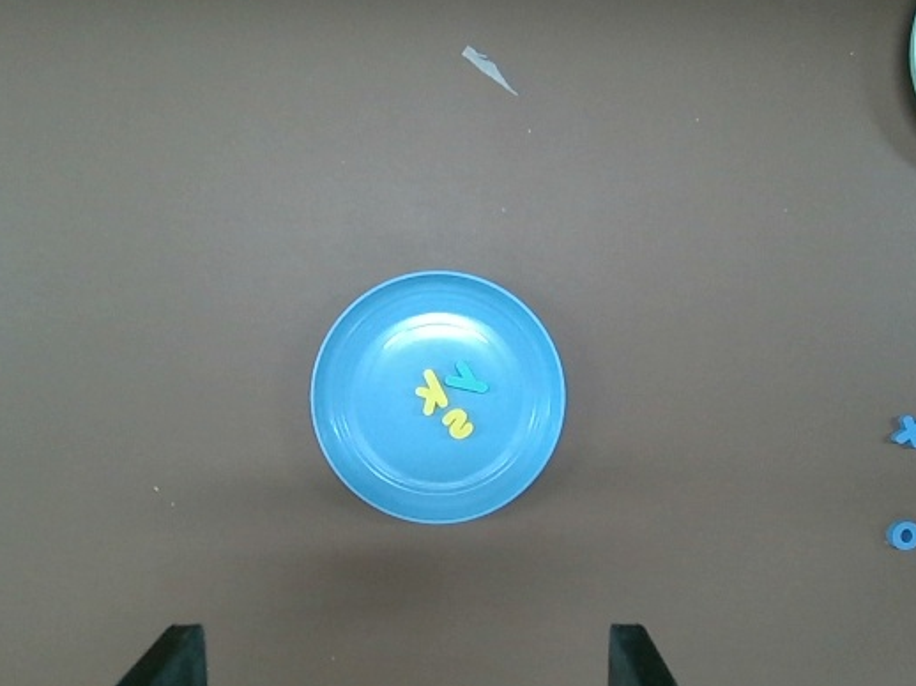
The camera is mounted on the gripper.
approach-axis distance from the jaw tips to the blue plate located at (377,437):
385mm
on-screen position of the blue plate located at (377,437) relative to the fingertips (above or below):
above
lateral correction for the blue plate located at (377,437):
left
